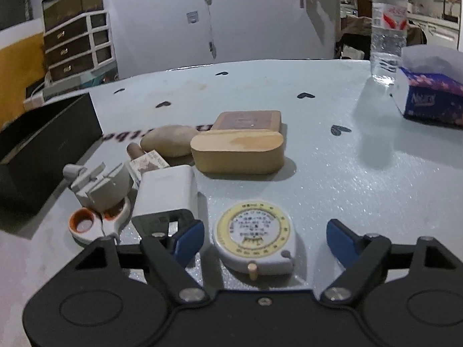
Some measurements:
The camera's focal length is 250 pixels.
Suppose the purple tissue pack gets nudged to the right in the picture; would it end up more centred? No
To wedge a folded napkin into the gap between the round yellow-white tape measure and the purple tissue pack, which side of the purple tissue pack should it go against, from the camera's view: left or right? Left
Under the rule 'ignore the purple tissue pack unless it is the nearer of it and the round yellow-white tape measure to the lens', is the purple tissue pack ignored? Yes
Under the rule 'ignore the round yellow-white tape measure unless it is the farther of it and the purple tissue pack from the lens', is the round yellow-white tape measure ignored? Yes
